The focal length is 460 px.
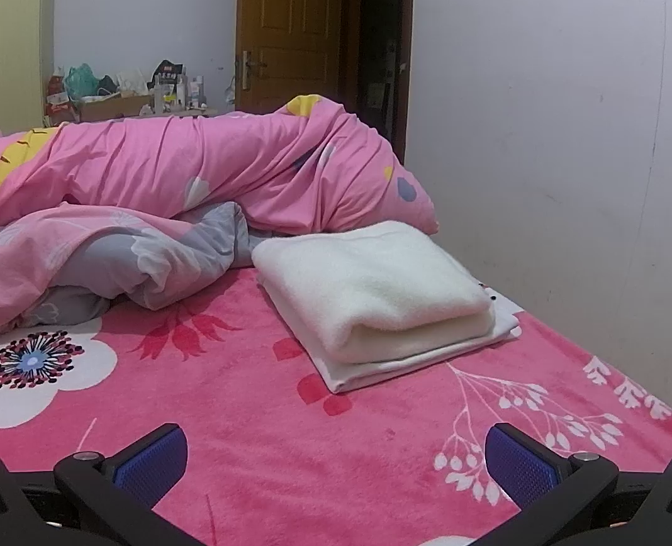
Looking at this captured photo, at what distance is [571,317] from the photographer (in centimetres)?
137.4

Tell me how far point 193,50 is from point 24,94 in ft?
3.15

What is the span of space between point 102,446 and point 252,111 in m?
2.14

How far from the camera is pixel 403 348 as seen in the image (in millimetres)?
511

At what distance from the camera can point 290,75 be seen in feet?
7.87

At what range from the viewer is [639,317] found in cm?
113.1

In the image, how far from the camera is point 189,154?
2.325 ft

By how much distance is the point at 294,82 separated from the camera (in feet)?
7.98

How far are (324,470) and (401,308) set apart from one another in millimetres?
200

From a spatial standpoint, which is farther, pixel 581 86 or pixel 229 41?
pixel 229 41

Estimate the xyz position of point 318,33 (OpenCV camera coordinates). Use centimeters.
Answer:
(-10.2, -137.7, 245.5)

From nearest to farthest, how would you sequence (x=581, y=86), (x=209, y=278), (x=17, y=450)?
(x=17, y=450) < (x=209, y=278) < (x=581, y=86)

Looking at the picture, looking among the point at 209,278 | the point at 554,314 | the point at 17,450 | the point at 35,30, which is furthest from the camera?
the point at 35,30

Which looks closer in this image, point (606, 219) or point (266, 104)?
point (606, 219)

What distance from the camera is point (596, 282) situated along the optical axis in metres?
1.26

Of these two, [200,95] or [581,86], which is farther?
[200,95]

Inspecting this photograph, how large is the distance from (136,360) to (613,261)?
1.25 meters

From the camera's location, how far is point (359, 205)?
0.81 m

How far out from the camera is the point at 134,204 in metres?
0.66

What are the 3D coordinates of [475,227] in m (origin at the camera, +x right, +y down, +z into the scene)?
(0.539, -0.183, 1.773)

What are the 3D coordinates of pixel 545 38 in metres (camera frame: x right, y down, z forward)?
(0.667, -0.773, 1.277)

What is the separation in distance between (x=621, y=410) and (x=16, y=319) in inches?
31.36

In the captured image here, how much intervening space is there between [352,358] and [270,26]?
87.71 inches
